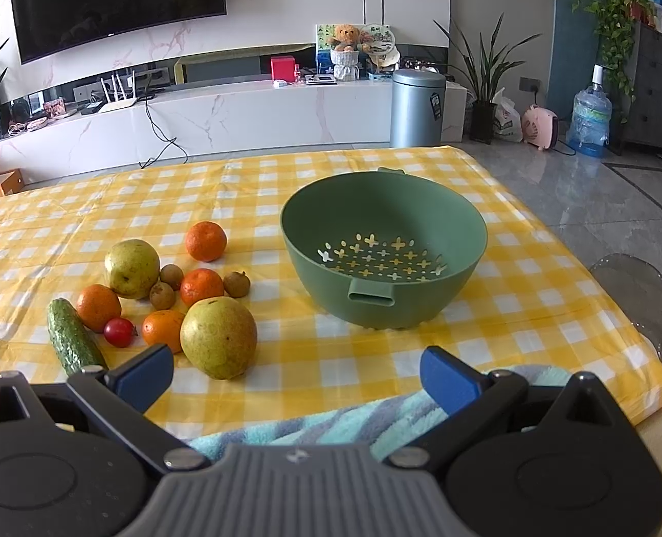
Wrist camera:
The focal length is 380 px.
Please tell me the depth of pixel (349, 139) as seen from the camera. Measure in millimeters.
1879 millimeters
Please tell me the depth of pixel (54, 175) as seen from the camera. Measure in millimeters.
1679 millimeters
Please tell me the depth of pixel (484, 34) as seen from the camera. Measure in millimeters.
1814 millimeters
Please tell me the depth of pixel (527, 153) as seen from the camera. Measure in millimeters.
1908 millimeters
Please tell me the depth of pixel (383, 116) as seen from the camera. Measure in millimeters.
1828 millimeters
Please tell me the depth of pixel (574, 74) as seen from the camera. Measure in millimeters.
1970 millimeters
